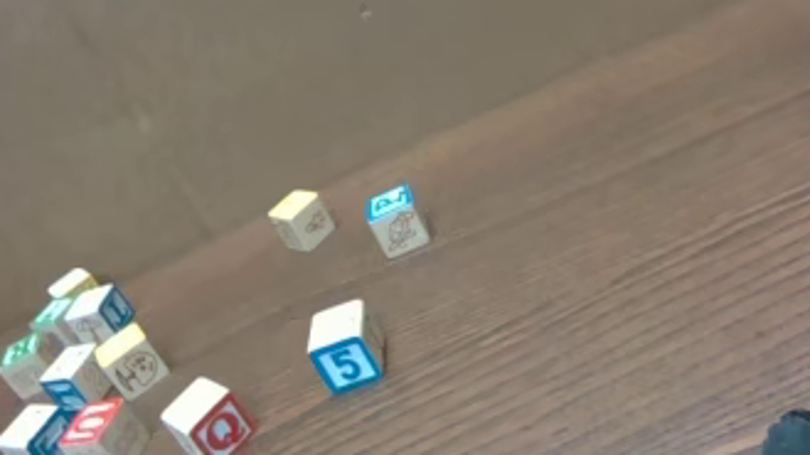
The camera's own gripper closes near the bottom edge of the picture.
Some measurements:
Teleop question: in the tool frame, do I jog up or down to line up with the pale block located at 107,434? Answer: down
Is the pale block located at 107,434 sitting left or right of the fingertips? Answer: left
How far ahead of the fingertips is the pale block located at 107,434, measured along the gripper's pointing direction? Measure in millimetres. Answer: about 251 mm
